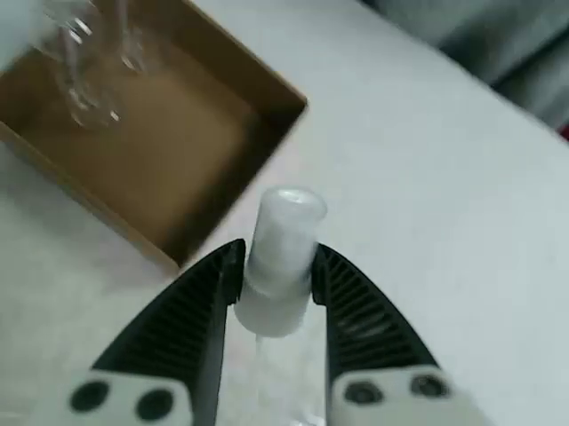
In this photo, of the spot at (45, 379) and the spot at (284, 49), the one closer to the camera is the spot at (45, 379).
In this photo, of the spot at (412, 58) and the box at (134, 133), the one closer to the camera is the box at (134, 133).
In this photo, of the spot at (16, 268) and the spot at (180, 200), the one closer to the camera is the spot at (16, 268).
